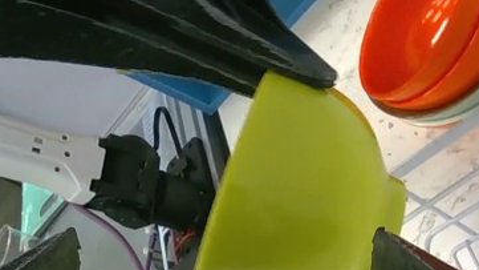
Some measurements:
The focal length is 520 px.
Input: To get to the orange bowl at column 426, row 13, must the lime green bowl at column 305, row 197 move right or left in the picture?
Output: right
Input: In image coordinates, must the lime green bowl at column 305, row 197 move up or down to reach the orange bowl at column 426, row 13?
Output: up
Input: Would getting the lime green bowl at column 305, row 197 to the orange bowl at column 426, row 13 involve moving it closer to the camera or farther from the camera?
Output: farther
